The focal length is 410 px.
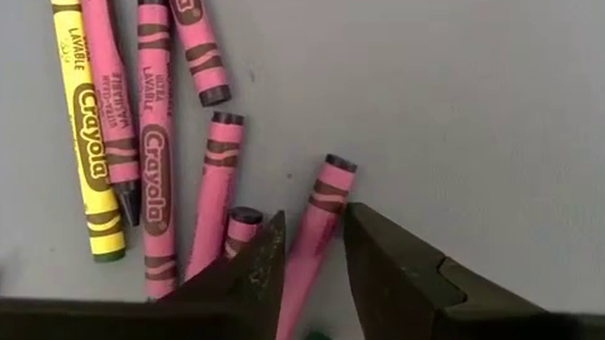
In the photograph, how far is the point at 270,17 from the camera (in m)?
0.10

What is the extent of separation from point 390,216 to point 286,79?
0.04 meters

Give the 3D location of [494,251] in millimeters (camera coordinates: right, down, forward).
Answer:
(47, 20, 106)

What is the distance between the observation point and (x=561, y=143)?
0.336 feet

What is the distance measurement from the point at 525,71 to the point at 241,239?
0.08 metres

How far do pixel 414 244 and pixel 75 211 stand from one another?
92mm

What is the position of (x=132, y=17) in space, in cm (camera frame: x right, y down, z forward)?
(-4.6, -4.1, 10.6)

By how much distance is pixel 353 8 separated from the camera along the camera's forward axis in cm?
10.2

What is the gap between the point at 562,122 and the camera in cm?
10.2

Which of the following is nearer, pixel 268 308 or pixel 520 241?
pixel 268 308

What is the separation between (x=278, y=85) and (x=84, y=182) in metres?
0.06

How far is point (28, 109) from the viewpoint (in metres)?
0.11

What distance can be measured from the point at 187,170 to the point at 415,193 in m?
0.06

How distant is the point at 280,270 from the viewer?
3.18 inches

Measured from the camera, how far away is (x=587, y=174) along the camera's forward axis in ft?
0.34

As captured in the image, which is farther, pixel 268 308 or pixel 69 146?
pixel 69 146

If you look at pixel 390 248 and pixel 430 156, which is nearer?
pixel 390 248

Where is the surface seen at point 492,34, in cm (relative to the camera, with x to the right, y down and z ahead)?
(4.6, -3.3, 10.1)

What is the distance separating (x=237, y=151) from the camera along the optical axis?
0.10 metres

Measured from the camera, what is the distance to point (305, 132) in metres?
0.11
